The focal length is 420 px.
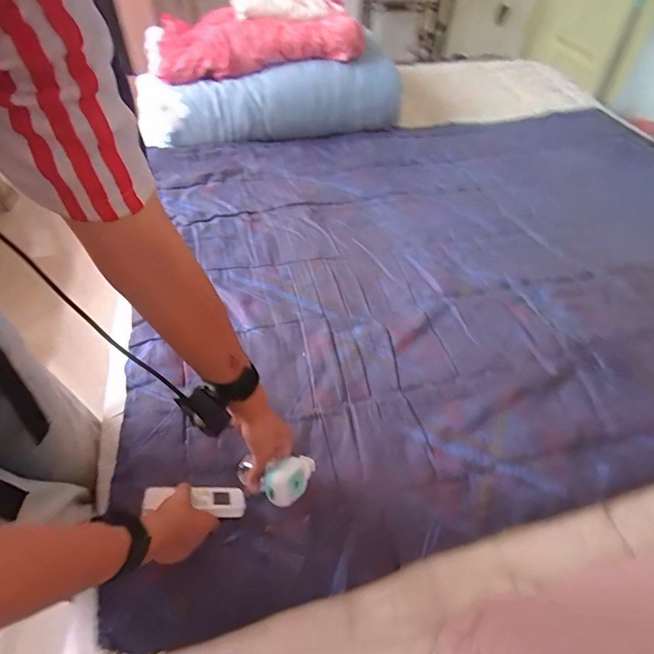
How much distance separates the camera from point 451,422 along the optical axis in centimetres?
72.8

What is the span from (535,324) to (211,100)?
1.084m

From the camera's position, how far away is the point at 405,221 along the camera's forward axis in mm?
1068

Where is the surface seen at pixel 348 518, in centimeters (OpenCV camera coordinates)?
(3.2, 28.2, 61.9)

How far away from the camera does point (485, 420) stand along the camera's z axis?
72.4 centimetres

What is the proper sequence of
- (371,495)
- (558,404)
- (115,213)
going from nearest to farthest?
(115,213)
(371,495)
(558,404)

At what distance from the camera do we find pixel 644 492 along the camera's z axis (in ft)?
2.174

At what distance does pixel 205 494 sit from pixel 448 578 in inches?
14.01

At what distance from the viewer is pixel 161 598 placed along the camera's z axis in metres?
0.533

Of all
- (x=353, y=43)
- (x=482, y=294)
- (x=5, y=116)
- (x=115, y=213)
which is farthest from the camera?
(x=353, y=43)

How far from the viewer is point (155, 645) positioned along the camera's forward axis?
0.505m

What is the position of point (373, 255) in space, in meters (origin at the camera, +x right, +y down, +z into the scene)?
(0.112, -0.171, 1.002)

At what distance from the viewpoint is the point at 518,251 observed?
1029 mm

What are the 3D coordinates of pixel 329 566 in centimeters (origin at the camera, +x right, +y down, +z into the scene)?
(0.3, 32.3, 56.6)

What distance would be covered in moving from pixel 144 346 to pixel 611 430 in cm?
84.4

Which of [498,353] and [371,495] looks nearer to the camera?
[371,495]

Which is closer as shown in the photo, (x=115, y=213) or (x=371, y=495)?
(x=115, y=213)

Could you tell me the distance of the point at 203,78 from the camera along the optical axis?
4.035 ft

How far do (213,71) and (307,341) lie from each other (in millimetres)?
918

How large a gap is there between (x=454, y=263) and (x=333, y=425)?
1.633 feet

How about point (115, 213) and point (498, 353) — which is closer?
point (115, 213)

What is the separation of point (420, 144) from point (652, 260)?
75.9cm

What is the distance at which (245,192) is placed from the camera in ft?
3.674
